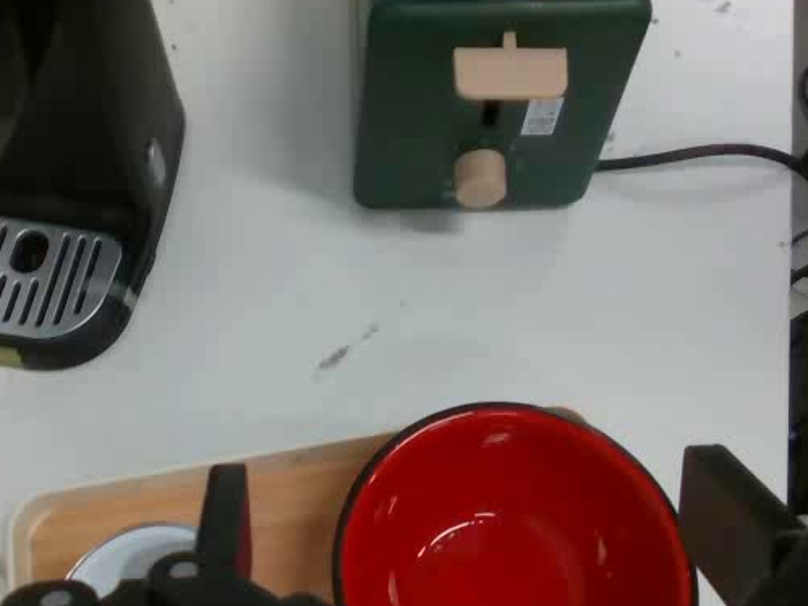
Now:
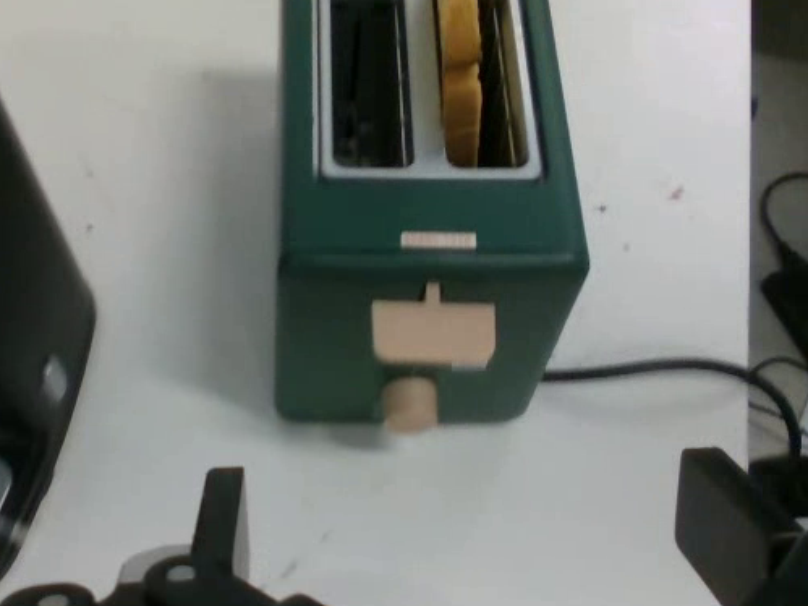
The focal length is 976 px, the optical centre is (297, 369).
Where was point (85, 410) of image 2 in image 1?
[180, 202]
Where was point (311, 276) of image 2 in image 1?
[400, 25]
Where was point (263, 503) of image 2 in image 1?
[344, 278]
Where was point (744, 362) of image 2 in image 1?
[788, 150]
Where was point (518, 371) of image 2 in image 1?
[581, 143]
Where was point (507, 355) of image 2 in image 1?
[572, 120]
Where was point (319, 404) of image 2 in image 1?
[396, 184]
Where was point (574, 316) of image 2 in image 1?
[628, 115]
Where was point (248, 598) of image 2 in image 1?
on the gripper
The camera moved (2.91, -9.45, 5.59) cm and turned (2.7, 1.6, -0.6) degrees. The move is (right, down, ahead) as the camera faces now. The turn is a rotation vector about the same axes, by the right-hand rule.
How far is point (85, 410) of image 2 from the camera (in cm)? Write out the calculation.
Same point in image 1: (180, 202)
Lens distortion: small
Without the rotation = (180, 202) rotated by (-2.7, -1.6, 0.6) degrees = (155, 247)
Disparity in y = 247 − 410 = -163 px
Pixels from centre = 247 − 369 = -122 px
Depth = (focal length × move down − pixels from centre × move ahead) ÷ disparity = (976 × (-9.45) − (-122) × 5.59) ÷ (-163) = (-9223.2 − (-681.98)) ÷ (-163) = -8541.22 ÷ (-163) = 52.4 cm
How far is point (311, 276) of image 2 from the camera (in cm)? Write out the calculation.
Same point in image 1: (400, 25)
Lens distortion: small
Without the rotation = (400, 25) rotated by (-2.7, -1.6, 0.6) degrees = (374, 78)
Disparity in y = 78 − 276 = -198 px
Pixels from centre = 78 − 369 = -291 px
Depth = (focal length × move down − pixels from centre × move ahead) ÷ disparity = (976 × (-9.45) − (-291) × 5.59) ÷ (-198) = (-9223.2 − (-1626.69)) ÷ (-198) = -7596.51 ÷ (-198) = 38.4 cm
